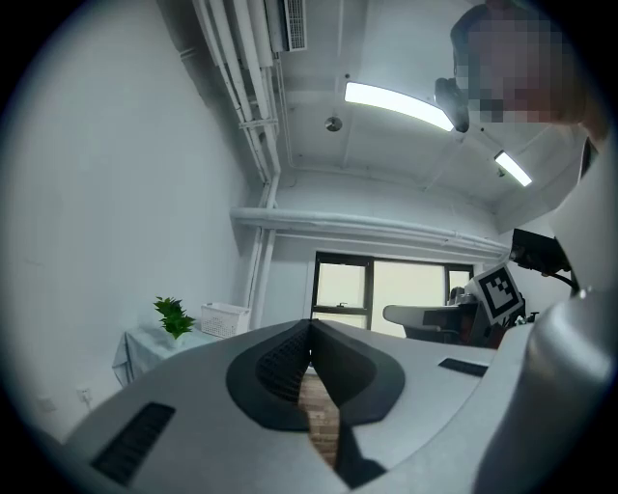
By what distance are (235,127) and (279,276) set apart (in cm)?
210.7

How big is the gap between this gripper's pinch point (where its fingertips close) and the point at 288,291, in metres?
1.996

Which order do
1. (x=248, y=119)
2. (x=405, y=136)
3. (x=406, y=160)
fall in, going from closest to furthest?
1. (x=248, y=119)
2. (x=405, y=136)
3. (x=406, y=160)

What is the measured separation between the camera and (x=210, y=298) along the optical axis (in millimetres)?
1437

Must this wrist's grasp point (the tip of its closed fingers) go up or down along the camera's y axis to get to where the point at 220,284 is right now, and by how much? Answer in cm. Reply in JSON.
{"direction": "down", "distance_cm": 39.5}

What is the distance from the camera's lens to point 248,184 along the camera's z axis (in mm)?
2107

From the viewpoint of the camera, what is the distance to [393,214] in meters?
2.144

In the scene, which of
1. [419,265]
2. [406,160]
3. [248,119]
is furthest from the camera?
[419,265]

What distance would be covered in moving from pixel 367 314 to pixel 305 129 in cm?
304.5

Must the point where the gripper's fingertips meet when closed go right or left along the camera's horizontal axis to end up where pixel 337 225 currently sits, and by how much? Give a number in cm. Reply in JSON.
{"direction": "right", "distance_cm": 32.9}

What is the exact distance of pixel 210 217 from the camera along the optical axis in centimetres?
136.8

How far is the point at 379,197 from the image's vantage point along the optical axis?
2237 millimetres

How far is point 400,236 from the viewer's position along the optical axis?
193.2 cm

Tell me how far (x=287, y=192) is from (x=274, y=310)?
177.2cm

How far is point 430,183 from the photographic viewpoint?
2205 millimetres

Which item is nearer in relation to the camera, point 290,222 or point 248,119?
point 248,119

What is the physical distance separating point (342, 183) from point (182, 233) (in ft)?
7.454

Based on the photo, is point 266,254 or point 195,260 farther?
point 266,254

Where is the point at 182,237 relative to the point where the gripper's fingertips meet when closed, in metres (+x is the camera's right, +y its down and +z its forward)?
(-1.101, -0.143, 0.906)

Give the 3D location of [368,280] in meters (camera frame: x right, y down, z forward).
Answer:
(0.964, 0.538, 2.320)

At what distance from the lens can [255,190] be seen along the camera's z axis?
2.246m

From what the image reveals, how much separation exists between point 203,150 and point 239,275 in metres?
1.683

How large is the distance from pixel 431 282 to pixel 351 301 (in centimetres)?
170.0

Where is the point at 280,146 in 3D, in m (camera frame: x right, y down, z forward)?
(-0.476, -1.616, 2.007)

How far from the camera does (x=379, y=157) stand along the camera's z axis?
84.59 inches

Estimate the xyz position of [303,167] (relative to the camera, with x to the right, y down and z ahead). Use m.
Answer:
(-0.121, -1.399, 2.329)

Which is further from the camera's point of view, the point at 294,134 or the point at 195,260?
the point at 294,134
